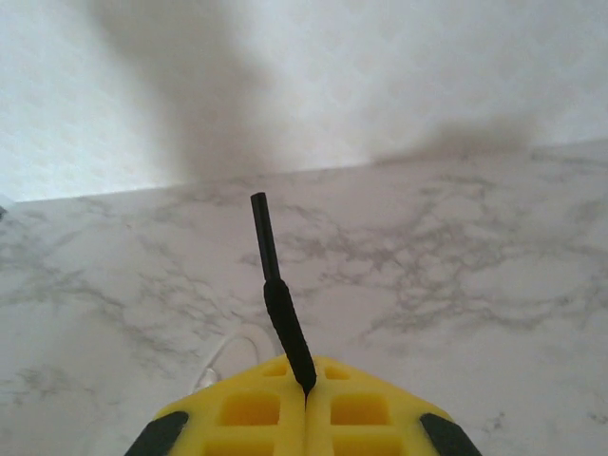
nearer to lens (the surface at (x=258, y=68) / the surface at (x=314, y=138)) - The surface at (x=258, y=68)
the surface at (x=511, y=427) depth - 0.305 metres
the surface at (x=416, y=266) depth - 0.427 metres
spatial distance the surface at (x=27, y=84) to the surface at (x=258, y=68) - 0.345 metres
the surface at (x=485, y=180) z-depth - 0.485 metres
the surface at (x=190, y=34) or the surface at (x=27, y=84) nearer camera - The surface at (x=190, y=34)
